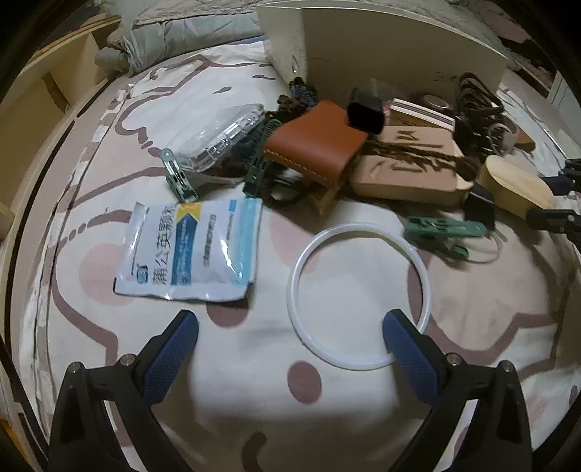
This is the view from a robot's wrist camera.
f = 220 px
Q1. camera to the point at 242,315 distance pls
[centimeters] Just the number.
A1. 10.9

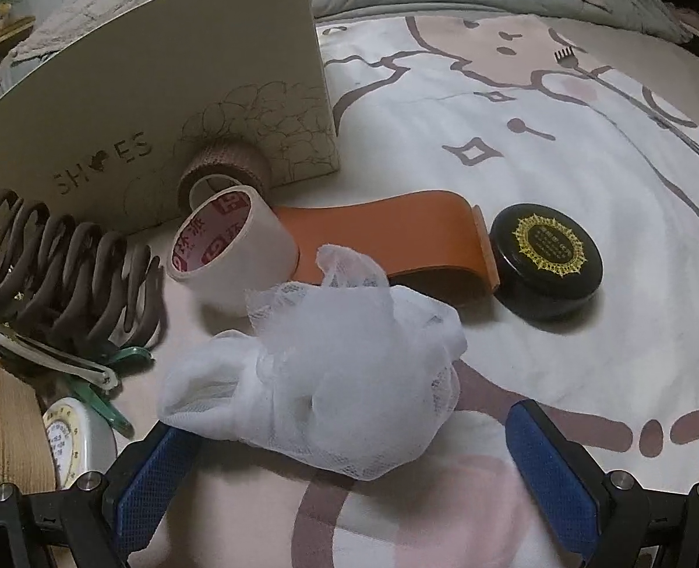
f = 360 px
Q2. camera to the point at 451,526 distance pls
[centimeters] Just the number.
A2. 7.8

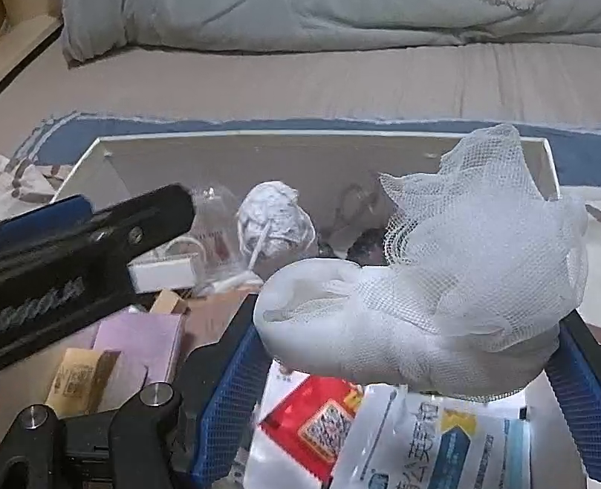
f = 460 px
Q3. camera to the point at 426,228 distance pls
[centimeters] Just the number.
A3. 8.7

